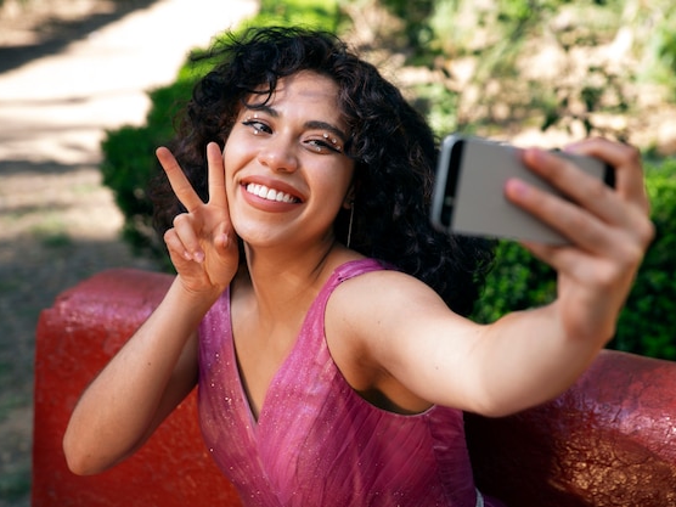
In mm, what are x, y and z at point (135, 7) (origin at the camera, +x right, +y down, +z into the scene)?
(-5025, -6096, 21797)

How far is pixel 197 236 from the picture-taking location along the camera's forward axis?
6.56 ft

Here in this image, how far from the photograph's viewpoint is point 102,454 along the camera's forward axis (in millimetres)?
2230

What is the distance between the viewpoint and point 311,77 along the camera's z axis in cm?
213

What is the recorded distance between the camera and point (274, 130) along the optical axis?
6.76 ft

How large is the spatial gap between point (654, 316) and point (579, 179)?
3.14 metres

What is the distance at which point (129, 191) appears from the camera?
17.9ft

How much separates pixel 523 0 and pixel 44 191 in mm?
5070

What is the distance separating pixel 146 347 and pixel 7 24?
1762 centimetres

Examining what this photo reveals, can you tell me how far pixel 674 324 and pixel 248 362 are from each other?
8.00ft

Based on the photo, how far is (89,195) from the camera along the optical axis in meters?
8.71

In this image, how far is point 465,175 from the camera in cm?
111

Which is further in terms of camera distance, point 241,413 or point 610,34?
point 610,34

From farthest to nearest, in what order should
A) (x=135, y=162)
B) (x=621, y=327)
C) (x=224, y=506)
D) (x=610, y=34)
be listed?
1. (x=610, y=34)
2. (x=135, y=162)
3. (x=621, y=327)
4. (x=224, y=506)

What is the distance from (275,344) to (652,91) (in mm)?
9666

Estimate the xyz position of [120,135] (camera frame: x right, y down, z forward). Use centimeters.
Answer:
(-141, -77, 571)

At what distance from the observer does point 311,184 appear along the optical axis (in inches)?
78.9

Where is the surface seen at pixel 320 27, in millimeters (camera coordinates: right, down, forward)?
(-51, -648, 2516)

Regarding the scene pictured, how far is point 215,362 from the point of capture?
7.43 feet

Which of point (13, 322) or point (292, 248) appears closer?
point (292, 248)

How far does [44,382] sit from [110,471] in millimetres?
370

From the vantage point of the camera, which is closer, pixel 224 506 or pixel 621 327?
pixel 224 506

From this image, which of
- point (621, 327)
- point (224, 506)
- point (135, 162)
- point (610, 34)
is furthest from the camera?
point (610, 34)
